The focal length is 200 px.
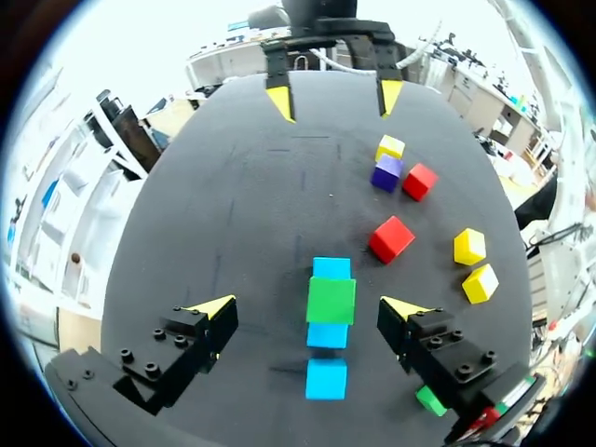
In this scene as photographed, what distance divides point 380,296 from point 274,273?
0.349ft

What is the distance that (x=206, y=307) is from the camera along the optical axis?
8.3 cm

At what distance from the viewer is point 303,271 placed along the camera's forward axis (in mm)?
188

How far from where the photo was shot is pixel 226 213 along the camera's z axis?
22.3 cm

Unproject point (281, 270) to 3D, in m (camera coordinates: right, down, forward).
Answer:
(-0.025, 0.042, 0.189)

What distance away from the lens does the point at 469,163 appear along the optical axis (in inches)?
10.10

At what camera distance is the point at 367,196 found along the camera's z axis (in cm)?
22.6

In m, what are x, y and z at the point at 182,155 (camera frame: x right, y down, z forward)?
(-0.227, -0.133, 0.290)

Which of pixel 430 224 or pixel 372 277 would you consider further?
pixel 430 224

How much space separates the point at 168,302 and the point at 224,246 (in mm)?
100

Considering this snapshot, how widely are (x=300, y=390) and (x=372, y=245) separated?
158 mm

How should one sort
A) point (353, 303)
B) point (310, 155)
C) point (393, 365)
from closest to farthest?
1. point (353, 303)
2. point (393, 365)
3. point (310, 155)

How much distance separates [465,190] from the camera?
227mm

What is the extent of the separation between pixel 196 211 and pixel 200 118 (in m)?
0.280

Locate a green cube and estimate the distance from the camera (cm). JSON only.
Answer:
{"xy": [331, 301], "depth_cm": 11.9}

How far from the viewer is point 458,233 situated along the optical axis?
196 millimetres

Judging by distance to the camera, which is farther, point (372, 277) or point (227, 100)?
point (227, 100)

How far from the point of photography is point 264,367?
0.145m
